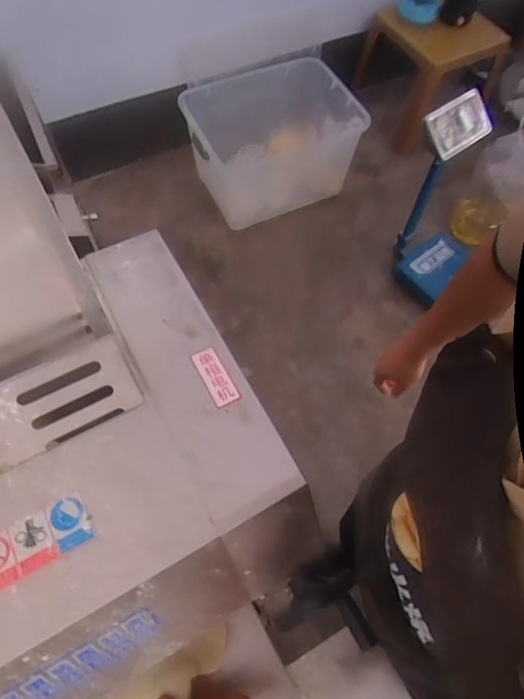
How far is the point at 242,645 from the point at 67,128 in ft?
6.068

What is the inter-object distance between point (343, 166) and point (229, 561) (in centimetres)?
194.8

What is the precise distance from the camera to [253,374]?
167.5 centimetres

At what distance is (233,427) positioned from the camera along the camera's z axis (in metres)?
0.425

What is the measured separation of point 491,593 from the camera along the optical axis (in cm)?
28.6

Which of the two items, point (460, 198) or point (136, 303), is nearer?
point (136, 303)

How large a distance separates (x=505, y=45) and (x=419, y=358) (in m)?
2.078

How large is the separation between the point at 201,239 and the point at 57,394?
1.808 m

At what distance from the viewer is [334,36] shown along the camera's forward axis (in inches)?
79.05

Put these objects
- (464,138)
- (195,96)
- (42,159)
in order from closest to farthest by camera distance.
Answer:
(42,159), (464,138), (195,96)

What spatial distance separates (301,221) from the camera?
2.083m

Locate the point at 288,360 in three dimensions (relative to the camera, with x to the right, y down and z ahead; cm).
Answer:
(10.5, 4.3, 175.9)

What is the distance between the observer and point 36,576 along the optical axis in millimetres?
361

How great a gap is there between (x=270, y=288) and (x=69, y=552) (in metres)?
1.744

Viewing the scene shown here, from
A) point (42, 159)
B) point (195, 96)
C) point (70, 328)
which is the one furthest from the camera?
point (195, 96)

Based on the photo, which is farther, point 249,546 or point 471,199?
point 471,199

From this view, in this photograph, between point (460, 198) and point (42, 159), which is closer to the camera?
point (42, 159)

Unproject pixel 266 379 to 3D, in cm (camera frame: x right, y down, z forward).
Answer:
(1.7, 11.4, 168.7)

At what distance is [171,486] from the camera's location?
396mm

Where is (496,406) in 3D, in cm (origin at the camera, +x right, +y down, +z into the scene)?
(16.1, 3.9, 30.5)

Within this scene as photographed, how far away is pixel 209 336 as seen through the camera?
47.2 centimetres

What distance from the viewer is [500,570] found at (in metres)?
0.282

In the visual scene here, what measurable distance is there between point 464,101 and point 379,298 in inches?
30.16
